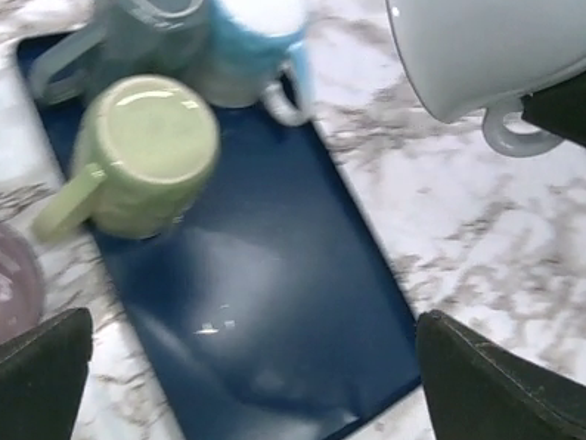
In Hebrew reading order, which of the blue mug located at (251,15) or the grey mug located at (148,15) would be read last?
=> the grey mug
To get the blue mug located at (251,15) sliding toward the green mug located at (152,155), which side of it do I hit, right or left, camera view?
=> right
